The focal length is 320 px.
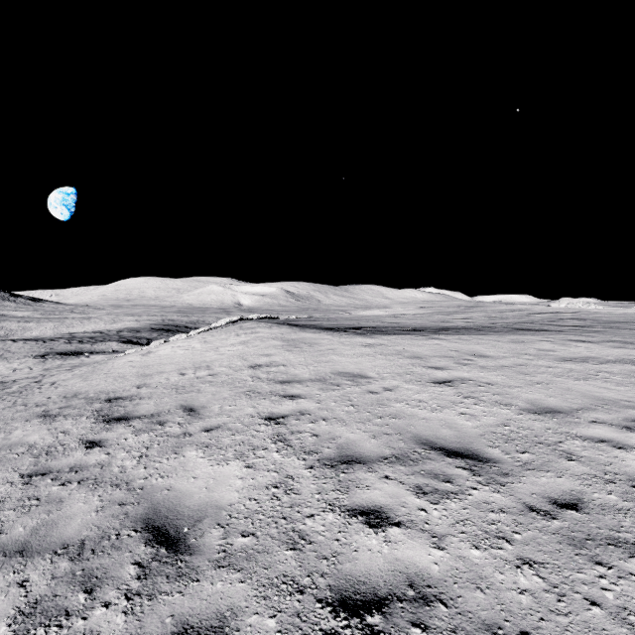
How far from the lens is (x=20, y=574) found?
3.30 m

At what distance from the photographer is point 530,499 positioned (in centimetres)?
385

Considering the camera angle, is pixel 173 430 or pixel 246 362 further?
pixel 246 362

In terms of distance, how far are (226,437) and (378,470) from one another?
9.87ft

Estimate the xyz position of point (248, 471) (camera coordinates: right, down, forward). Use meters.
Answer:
(-1.06, 2.37, 4.88)

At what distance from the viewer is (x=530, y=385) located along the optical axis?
7.37 m

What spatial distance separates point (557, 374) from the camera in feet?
26.3

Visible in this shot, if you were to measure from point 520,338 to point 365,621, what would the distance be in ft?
38.2

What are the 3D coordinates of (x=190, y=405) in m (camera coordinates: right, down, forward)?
(-3.18, 2.19, 7.91)

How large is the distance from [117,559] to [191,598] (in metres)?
1.15

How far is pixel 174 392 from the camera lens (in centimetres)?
921

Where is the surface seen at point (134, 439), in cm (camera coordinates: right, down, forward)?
(-371, 247, 644)

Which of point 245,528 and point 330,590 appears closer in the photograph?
point 330,590

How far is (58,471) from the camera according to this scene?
18.0 ft

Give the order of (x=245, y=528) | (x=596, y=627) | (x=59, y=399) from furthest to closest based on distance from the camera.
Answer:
(x=59, y=399)
(x=245, y=528)
(x=596, y=627)

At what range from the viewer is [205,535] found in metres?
3.68

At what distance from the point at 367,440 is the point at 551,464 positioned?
8.62ft

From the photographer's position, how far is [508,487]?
4.08 meters

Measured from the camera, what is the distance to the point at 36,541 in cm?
379

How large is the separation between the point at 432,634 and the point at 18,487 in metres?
6.21

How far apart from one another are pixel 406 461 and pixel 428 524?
47.8 inches

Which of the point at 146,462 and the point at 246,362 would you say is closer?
the point at 146,462

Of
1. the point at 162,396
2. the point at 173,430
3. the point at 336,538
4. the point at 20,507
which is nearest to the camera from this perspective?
the point at 336,538
